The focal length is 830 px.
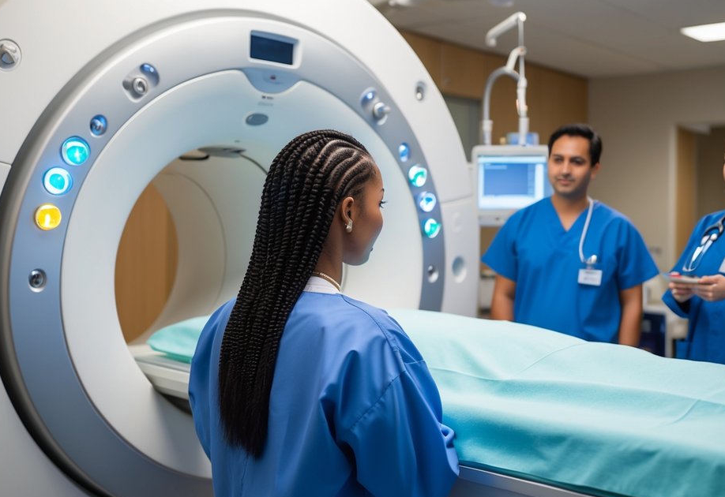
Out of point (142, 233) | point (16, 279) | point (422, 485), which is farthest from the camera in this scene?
point (142, 233)

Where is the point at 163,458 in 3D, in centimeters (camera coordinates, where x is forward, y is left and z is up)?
(157, 38, -40)

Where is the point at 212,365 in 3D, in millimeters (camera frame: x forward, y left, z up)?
(1156, 211, -164)

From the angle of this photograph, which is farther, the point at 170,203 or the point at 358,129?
the point at 170,203

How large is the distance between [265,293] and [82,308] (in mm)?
516

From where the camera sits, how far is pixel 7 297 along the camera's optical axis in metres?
1.31

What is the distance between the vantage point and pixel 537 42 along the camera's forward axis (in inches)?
182

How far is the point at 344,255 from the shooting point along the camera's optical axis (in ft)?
3.61

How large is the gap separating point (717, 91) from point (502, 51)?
1.62 m

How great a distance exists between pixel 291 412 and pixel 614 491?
0.38 m

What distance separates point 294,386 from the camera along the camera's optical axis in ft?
3.30

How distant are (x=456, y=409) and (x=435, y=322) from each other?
0.29m

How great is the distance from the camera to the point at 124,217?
1.50 meters

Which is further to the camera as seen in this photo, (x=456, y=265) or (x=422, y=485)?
(x=456, y=265)

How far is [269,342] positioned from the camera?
102 centimetres

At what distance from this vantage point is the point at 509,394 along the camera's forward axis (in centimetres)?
117

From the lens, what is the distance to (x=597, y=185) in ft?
19.7

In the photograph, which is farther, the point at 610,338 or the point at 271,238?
the point at 610,338

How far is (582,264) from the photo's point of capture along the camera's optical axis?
2.25 metres

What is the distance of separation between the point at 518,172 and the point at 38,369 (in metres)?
1.84

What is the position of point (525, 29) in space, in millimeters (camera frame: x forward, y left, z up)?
(4257, -826, 1112)

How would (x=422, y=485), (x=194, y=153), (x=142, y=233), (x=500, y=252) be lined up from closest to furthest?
(x=422, y=485), (x=194, y=153), (x=500, y=252), (x=142, y=233)

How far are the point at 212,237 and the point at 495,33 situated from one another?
1.14m
